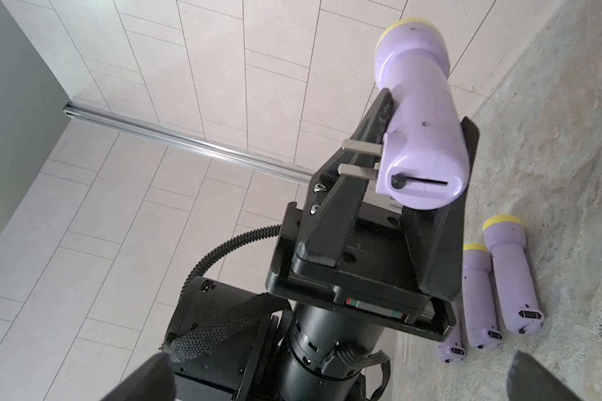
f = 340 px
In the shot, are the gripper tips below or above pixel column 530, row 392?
In the shot, the gripper tips are above pixel column 530, row 392.
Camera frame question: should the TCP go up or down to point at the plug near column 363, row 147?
Up, in its own frame.
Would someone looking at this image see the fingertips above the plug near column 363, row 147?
No.
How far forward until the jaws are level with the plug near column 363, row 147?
About 3.0 inches along the axis.
